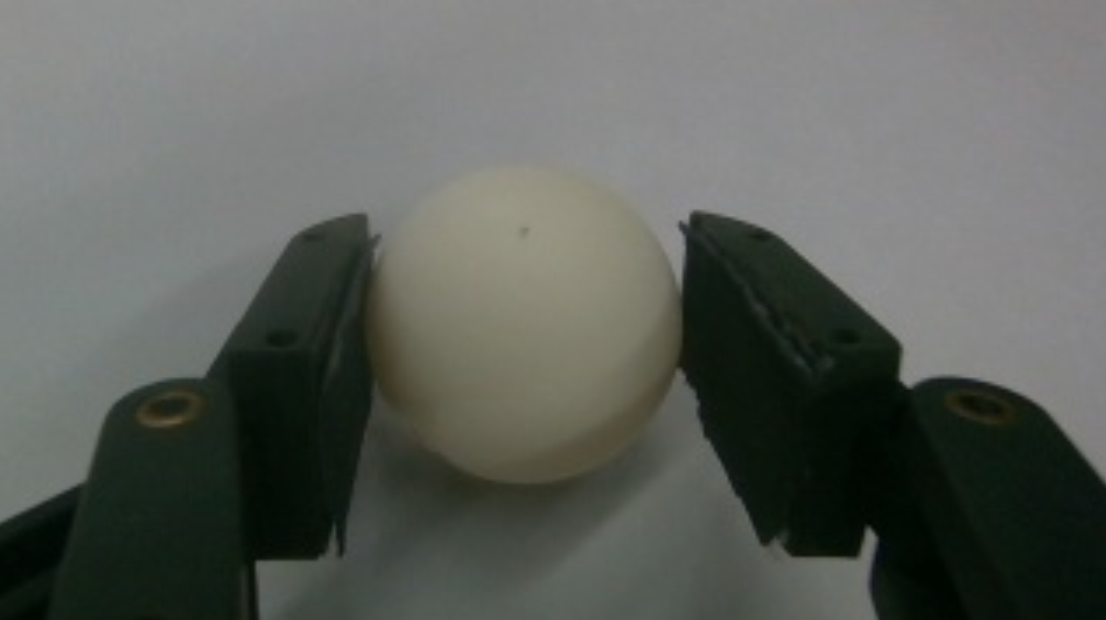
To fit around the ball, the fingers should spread 3.2 centimetres.
